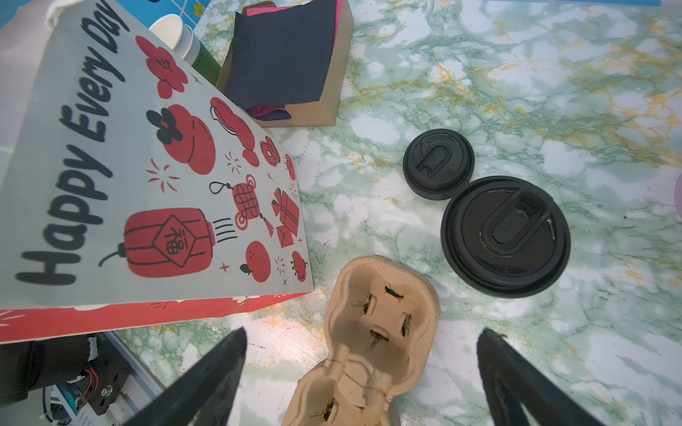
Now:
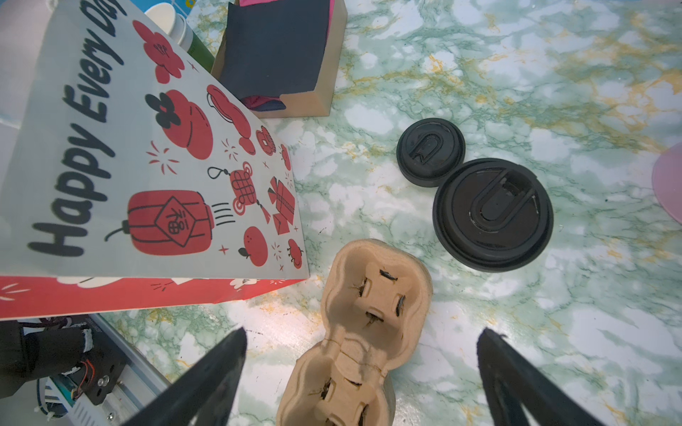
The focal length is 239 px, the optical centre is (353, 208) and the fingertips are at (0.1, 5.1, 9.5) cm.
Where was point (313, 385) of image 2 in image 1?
[315, 407]
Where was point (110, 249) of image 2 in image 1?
[104, 274]
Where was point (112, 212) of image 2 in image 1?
[107, 235]
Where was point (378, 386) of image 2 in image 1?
[382, 412]
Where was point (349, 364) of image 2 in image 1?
[352, 387]
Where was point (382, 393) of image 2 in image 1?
[386, 420]
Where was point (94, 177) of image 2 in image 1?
[90, 199]
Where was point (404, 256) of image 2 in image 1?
[410, 275]
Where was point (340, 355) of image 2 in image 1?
[343, 377]
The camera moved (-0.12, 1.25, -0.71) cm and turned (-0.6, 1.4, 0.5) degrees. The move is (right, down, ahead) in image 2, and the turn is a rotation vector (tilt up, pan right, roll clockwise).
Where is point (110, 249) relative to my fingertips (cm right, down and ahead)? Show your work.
Same point in image 1: (104, 274)
Lens distortion: small
Without the rotation = (104, 274) rotated by (0.6, -1.4, -0.5) degrees = (93, 275)
Shift in y = 275 - 249 = 26 px
Pixels from centre = 275 - 208 = 67 px
Depth = (focal length * move down - pixels from centre * move ahead) / shift = (239 * 1.25 - 67 * (-0.71)) / 26 = (298.75 - (-47.57)) / 26 = 346.32 / 26 = 13.3 cm
Right of the camera: about -13.7 cm
Down from the camera: about 2.1 cm
From the fingertips = (right, down, depth) - fingertips = (-13.7, 2.1, 13.3) - (0.1, 5.1, 9.5) = (-13.8, -3.0, 3.8) cm
Between the fingers? no
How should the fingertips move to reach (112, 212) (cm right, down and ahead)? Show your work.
Same point in image 1: (107, 235)
Lens distortion: small
Without the rotation = (107, 235) rotated by (0.6, -1.4, -0.5) degrees = (95, 235)
Shift in y = 235 - 212 = 23 px
Pixels from centre = 235 - 208 = 27 px
Depth = (focal length * move down - pixels from centre * move ahead) / shift = (239 * 1.25 - 27 * (-0.71)) / 23 = (298.75 - (-19.17)) / 23 = 317.92 / 23 = 13.8 cm
Right of the camera: about -14.1 cm
Down from the camera: about 0.2 cm
From the fingertips = (right, down, depth) - fingertips = (-14.1, 0.2, 13.8) - (0.1, 5.1, 9.5) = (-14.2, -4.9, 4.3) cm
Between the fingers? no
